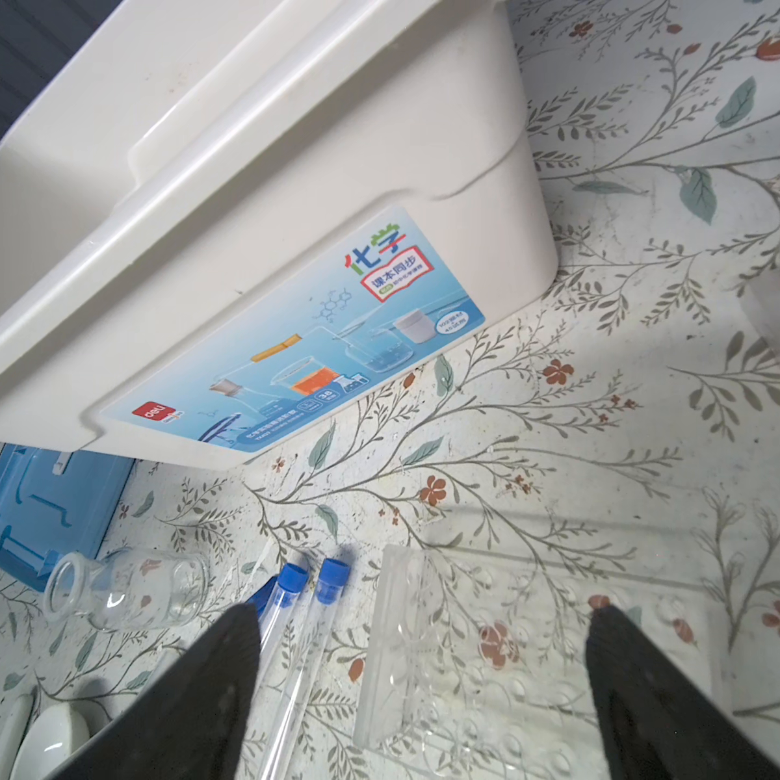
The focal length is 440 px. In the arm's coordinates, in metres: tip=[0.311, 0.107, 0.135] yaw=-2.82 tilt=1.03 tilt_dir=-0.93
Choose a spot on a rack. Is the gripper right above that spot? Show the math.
Rack: at (497, 675)
Going straight down, the gripper lands at: (551, 625)
Offset right in the image ≈ -0.026 m
Offset up in the image ≈ -0.018 m
Image right, in the arm's axes = (cos(yaw), sin(yaw)) = (cos(-2.82), sin(-2.82)) = (-0.949, -0.316)
Image up, in the arm's axes = (-sin(yaw), cos(yaw)) = (0.316, -0.949)
Move = offset right · image right + offset up · image up = -0.026 · (-0.949, -0.316) + (-0.018) · (0.316, -0.949) = (0.019, 0.025) m
New position = tip + move = (0.311, 0.107) + (0.019, 0.025) = (0.330, 0.132) m
Distance to move = √(0.019² + 0.025²) = 0.031 m
Lined up (within 0.02 m)? 0.031 ≥ 0.02, so no
